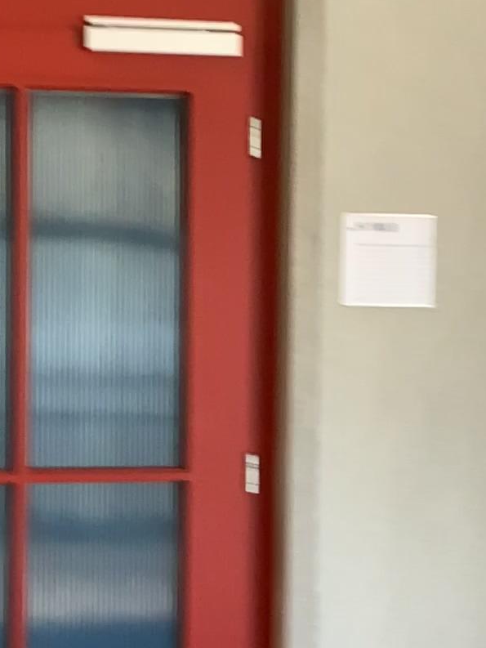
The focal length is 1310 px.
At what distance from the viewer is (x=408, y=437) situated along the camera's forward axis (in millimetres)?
3026

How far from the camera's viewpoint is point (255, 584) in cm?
307

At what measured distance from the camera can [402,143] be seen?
2.99 m

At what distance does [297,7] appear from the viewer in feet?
9.73

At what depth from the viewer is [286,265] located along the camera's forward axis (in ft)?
9.88

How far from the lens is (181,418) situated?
10.0 feet

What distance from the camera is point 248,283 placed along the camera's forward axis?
9.95ft

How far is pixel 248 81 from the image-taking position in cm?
303
